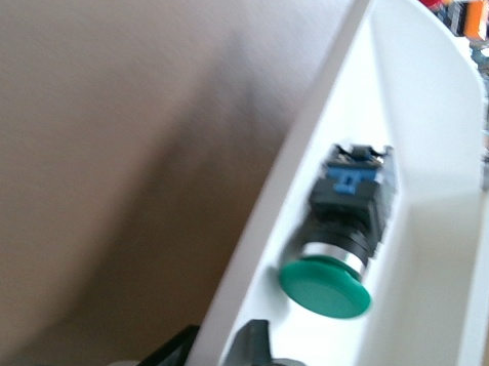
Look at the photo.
Find the true width of the green-capped button located at (318,282). [millimetres] A rough figure will do.
Answer:
Roughly 34 millimeters.
Could you estimate how far the green-capped button located at (318,282) is from the camera in millimetres? A rough figure will do.
Answer:
Roughly 144 millimeters.
